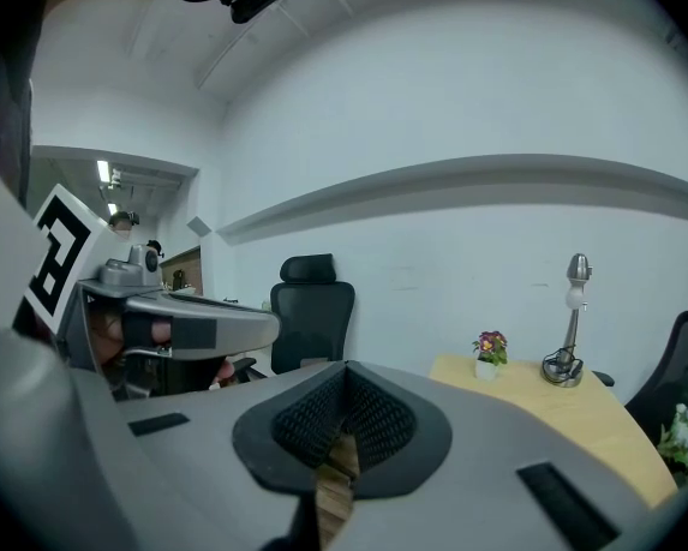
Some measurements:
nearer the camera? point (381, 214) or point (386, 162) Point (386, 162)
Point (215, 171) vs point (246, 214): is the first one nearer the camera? No
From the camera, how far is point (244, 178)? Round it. 126 cm
